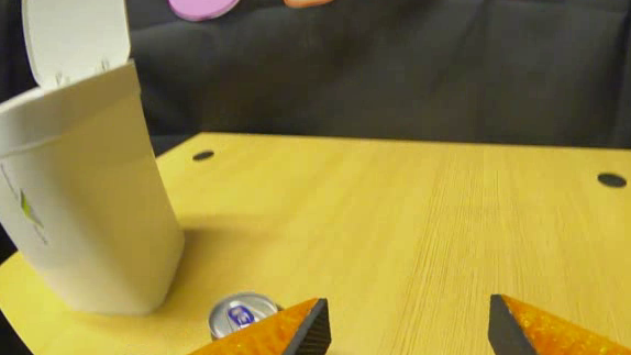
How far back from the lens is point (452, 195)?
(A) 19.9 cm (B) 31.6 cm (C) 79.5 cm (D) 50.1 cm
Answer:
(D) 50.1 cm
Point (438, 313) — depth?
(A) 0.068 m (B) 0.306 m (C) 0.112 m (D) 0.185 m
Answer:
(B) 0.306 m
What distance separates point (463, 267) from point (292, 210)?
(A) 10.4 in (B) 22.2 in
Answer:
(A) 10.4 in
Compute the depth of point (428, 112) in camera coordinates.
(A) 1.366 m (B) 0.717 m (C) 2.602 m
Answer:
(B) 0.717 m
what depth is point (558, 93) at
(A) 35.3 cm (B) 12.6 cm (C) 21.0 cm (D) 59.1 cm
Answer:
(D) 59.1 cm
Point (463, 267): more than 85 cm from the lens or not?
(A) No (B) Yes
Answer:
(A) No
